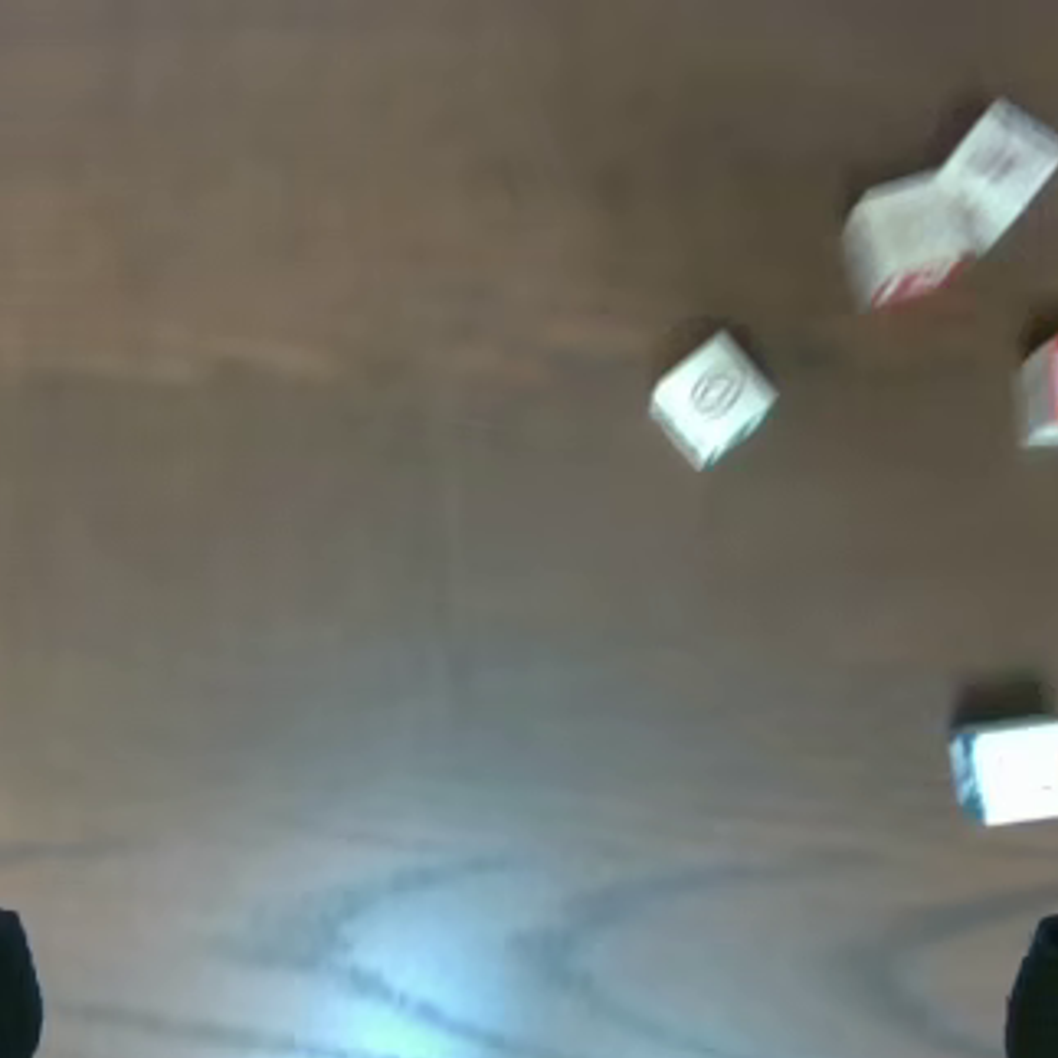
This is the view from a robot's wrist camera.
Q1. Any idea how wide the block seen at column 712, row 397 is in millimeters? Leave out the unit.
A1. 37

